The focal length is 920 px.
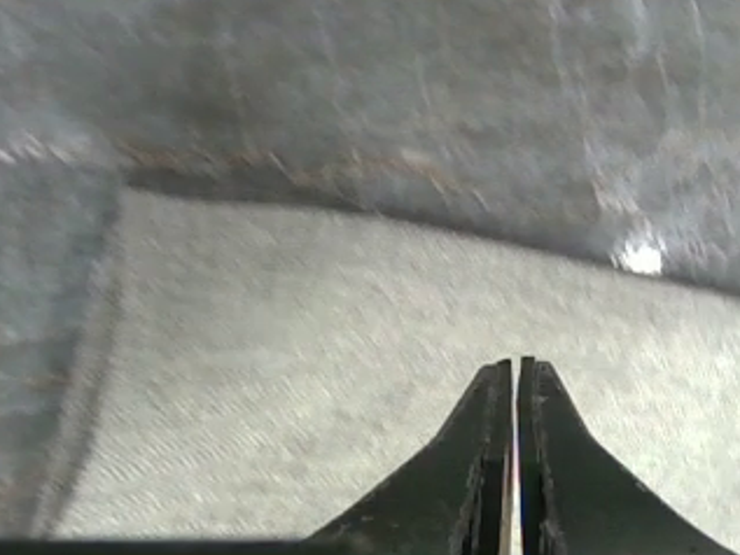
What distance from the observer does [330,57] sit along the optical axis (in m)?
0.181

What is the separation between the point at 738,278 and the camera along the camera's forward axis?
0.222 m

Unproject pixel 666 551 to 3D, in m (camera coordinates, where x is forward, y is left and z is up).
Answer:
(0.075, -0.025, -0.023)

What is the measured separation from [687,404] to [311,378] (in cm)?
9.9

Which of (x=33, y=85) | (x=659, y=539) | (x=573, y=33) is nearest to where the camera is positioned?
(x=659, y=539)

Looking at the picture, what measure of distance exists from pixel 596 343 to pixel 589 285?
1.5cm

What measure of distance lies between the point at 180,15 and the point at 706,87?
4.64 inches

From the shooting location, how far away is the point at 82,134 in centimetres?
17.2

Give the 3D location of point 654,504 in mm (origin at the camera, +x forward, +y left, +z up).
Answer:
(88, -28, -23)

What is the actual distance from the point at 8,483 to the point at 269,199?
0.234 ft

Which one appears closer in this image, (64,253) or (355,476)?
(64,253)

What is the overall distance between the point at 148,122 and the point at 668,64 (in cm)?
11.3

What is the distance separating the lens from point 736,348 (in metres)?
0.227

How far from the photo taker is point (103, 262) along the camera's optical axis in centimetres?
17.8

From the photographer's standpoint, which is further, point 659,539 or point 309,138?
point 309,138

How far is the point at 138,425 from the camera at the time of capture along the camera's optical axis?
18.7 cm

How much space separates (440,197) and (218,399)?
6.1 cm

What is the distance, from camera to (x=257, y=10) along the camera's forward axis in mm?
175

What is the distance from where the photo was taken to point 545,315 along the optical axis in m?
0.208

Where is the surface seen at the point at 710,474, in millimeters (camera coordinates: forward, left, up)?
(234, -91, -53)

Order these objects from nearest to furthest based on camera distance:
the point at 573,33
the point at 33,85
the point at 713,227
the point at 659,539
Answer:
the point at 659,539 → the point at 33,85 → the point at 573,33 → the point at 713,227

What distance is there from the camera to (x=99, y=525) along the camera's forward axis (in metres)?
0.189

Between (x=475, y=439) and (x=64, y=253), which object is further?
(x=64, y=253)
